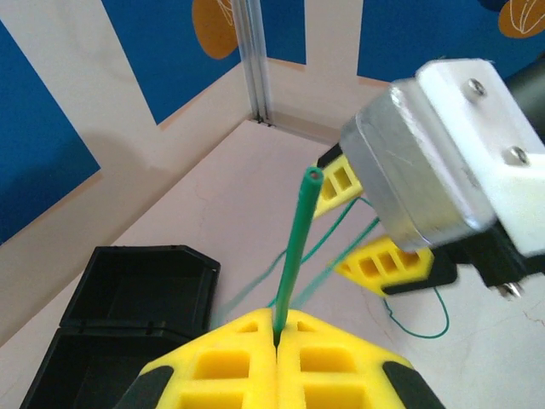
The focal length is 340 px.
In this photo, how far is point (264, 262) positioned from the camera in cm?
53.6

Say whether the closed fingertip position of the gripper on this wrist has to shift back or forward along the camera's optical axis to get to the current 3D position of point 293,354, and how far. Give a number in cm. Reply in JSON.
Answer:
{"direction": "back", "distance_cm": 2.4}

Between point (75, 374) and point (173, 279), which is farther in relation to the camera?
point (173, 279)

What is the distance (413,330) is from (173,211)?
44.6 centimetres

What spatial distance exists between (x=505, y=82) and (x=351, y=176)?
0.076m

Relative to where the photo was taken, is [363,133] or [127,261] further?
[127,261]

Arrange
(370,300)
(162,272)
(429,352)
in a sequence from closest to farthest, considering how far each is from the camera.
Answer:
1. (429,352)
2. (370,300)
3. (162,272)

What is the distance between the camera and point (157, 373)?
0.063m

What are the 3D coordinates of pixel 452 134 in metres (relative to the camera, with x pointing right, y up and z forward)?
(0.042, 0.016, 0.078)

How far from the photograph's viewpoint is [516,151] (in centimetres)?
8.2

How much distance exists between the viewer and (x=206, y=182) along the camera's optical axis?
67.1cm

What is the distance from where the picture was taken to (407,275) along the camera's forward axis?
157 mm

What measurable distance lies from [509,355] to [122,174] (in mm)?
625

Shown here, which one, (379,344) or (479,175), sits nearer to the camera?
(479,175)

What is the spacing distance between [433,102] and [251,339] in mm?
70

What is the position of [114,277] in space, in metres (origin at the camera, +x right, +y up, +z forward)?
(-0.248, -0.115, 0.520)

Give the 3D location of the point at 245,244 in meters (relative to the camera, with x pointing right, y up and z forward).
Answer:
(-0.046, -0.069, 0.562)

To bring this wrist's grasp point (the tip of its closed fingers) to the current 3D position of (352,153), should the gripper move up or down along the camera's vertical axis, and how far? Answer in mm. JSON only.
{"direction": "up", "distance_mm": 50}

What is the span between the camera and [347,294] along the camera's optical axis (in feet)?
1.595

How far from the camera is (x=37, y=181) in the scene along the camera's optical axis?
461 mm

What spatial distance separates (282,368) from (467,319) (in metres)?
0.474

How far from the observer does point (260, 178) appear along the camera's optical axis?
66.2 centimetres

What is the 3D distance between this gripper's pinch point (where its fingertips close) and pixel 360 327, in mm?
400

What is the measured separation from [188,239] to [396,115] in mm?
536

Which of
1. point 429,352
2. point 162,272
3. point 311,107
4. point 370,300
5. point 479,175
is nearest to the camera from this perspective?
point 479,175

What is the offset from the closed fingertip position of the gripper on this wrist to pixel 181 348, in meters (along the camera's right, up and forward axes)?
(-0.021, 0.004, -0.021)

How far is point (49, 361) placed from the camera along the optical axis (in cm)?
39.1
